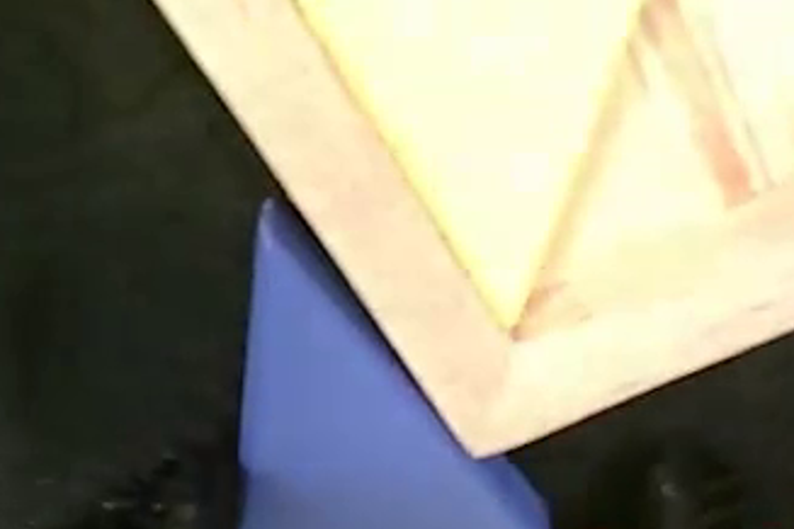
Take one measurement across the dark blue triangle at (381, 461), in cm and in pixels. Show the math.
Actual size ≈ 3.1 cm
Edges: (240, 449), (523, 474)
Apparent size = √((523 − 240)² + (474 − 449)²) = 284 px
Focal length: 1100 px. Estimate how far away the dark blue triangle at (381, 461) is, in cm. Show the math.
Distance from the camera = focal length × actual size / apparent size = 1100 × 3.1 / 284 = 12.0 cm
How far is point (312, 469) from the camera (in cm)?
11.3
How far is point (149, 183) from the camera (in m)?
0.104
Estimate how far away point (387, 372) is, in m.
0.107
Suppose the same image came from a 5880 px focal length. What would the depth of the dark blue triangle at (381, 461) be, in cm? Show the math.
Distance from the camera = focal length × actual size / apparent size = 5880 × 3.1 / 284 = 64.2 cm
